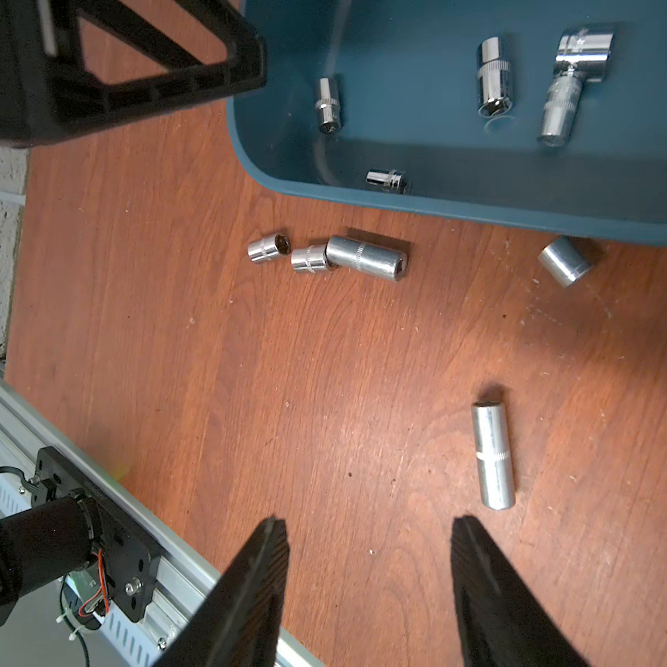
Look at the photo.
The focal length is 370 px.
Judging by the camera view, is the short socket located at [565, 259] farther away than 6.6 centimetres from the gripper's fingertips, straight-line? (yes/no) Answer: Yes.
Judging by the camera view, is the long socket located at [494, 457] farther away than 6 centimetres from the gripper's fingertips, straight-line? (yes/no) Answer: Yes.
